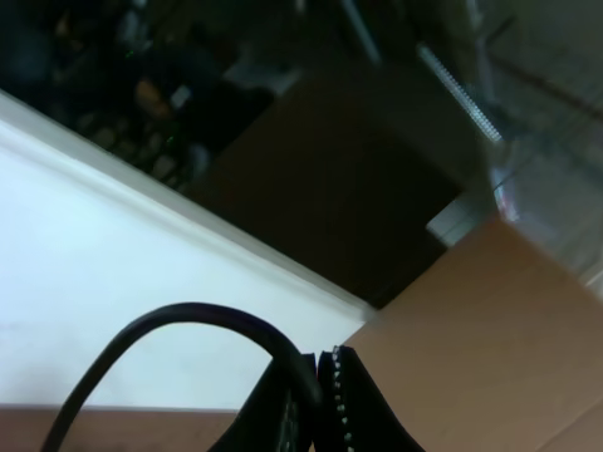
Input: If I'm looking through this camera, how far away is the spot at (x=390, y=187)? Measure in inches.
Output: Around 36.5 in.
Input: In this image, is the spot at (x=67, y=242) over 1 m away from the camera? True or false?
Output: False.
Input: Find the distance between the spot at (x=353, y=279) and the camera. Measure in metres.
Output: Around 0.964 m.
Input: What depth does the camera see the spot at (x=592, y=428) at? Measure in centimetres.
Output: Around 72.5 cm.
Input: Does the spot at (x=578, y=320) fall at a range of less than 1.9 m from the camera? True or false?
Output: True.
